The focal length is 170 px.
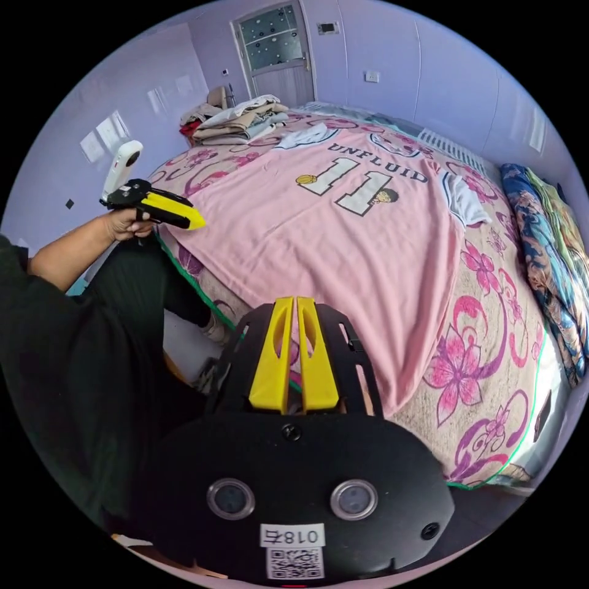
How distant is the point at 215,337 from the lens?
700 millimetres

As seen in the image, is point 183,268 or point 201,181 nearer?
point 183,268

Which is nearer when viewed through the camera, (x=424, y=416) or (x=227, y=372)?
(x=227, y=372)

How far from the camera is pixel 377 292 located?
0.21 m

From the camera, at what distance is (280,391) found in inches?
2.45

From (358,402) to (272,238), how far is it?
0.24 metres

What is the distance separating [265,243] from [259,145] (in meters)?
0.52

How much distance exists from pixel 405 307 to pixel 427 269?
8.3cm

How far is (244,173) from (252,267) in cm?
30.9

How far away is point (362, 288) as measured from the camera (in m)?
0.21

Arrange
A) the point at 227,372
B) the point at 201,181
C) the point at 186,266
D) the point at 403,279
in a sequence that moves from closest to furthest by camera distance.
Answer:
the point at 227,372 < the point at 403,279 < the point at 186,266 < the point at 201,181

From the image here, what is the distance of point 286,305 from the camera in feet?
0.36

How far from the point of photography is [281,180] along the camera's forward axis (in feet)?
1.08

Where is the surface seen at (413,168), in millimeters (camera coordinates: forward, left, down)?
(338, -334, -375)

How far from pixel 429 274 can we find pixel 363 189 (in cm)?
22.0

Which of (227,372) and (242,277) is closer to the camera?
(227,372)

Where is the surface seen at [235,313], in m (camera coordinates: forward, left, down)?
(0.253, 0.092, 0.019)

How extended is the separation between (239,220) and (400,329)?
304 millimetres

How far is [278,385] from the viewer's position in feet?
0.21

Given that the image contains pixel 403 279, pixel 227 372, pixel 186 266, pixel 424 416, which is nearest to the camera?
pixel 227 372

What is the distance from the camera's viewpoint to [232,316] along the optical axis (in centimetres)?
25.7

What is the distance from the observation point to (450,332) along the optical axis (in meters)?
0.17

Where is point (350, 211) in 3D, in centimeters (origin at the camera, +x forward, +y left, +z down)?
(27.8, -9.5, -15.9)
